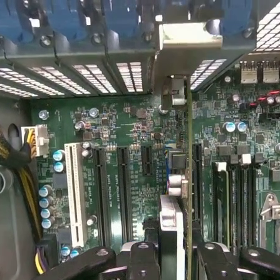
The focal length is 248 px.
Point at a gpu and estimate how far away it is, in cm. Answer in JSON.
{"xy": [171, 241], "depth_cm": 12.2}
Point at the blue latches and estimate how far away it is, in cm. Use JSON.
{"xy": [19, 19], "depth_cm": 8.6}
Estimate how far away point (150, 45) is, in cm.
10.0
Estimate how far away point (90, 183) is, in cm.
21.1
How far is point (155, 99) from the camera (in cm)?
20.8
